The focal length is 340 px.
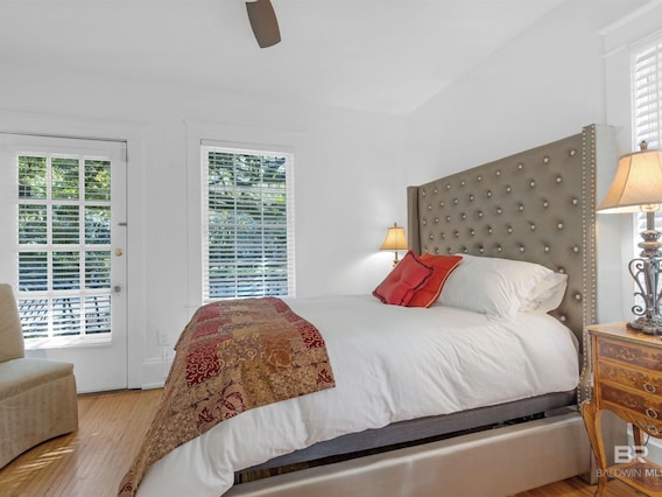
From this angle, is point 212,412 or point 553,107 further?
point 553,107

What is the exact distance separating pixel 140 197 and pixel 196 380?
221 cm

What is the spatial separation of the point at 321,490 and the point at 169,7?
262 centimetres

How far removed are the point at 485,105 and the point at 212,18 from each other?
204 cm

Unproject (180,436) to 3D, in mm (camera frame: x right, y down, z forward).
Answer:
(-481, 597, 1053)

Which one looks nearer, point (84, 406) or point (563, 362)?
point (563, 362)

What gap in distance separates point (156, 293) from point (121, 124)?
4.79 ft

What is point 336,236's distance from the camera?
11.3ft

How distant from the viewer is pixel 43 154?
8.58ft

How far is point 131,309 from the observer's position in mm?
2792

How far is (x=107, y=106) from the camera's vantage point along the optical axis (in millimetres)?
2756

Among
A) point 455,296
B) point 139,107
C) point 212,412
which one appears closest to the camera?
point 212,412

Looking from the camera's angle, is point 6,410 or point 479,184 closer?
point 6,410

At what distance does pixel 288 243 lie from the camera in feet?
10.8

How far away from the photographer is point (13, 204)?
100 inches

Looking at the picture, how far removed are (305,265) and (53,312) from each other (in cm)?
212

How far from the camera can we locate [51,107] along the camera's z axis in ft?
8.59

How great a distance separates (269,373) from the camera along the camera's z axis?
120 centimetres

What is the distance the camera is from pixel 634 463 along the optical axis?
160 centimetres

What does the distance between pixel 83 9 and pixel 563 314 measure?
332 cm

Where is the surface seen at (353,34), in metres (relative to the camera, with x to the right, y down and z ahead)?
(0.15, -1.45, 2.30)

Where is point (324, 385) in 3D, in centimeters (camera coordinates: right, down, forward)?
(-3, 50, 123)

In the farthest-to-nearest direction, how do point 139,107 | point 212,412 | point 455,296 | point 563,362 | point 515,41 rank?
point 139,107
point 515,41
point 455,296
point 563,362
point 212,412
